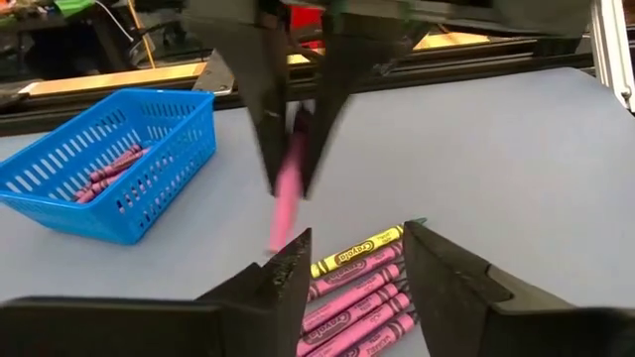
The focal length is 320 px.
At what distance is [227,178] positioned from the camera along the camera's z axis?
0.942ft

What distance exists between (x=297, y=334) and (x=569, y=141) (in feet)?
1.031

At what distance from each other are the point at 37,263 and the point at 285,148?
22.9 centimetres

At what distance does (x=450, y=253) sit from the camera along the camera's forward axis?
0.256ft

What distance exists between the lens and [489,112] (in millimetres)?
328

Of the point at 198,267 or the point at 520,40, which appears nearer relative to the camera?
the point at 198,267

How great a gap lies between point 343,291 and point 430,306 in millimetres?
121

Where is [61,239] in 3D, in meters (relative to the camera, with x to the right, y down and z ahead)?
(-0.204, 0.045, 0.249)

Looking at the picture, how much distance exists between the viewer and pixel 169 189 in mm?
261

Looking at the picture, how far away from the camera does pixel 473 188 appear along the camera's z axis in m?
0.250

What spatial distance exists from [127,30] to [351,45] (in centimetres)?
210.4

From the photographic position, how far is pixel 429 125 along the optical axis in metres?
0.321

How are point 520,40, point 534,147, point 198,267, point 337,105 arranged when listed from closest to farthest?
1. point 337,105
2. point 198,267
3. point 534,147
4. point 520,40

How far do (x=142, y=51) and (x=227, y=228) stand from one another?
83.13 inches

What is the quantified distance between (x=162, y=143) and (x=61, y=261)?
0.374 feet

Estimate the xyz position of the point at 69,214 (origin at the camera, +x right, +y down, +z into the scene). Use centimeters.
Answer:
(-16.2, 2.1, 20.6)

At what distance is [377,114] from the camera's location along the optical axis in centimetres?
34.4

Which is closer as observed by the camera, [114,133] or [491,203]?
[491,203]

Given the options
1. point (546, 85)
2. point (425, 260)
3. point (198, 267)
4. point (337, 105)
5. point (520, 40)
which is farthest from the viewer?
point (520, 40)

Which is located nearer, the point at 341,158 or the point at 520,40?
the point at 341,158

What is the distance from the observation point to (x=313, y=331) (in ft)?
0.571

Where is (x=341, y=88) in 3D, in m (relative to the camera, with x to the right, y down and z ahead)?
(0.008, -0.034, 0.118)

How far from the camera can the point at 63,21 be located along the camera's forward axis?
54.37 inches
